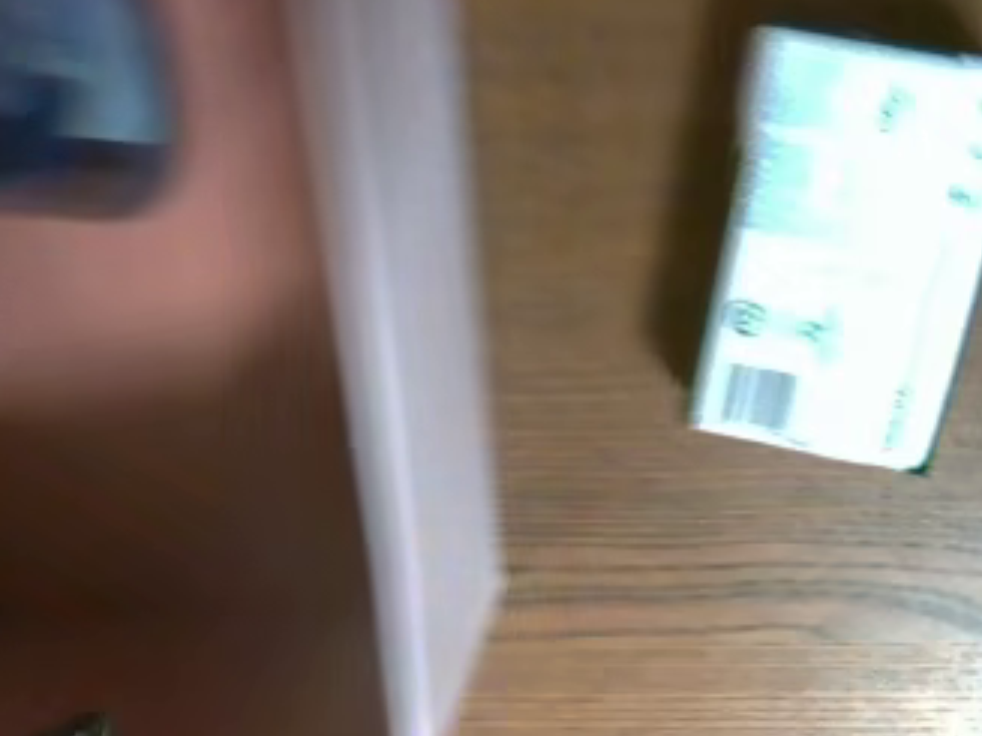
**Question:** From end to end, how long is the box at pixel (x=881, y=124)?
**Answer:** approx. 8.5 cm

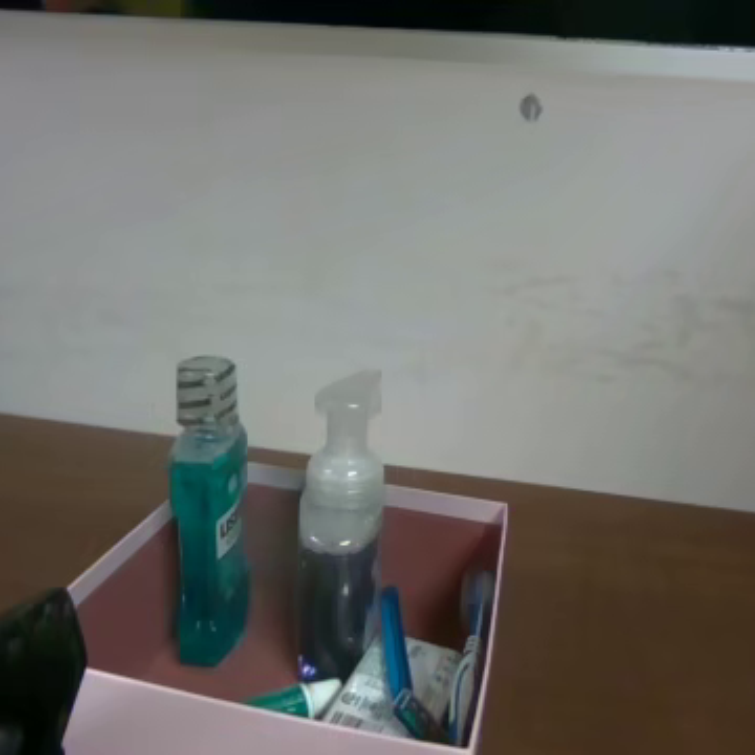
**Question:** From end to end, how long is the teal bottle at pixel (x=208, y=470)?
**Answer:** approx. 18.0 cm

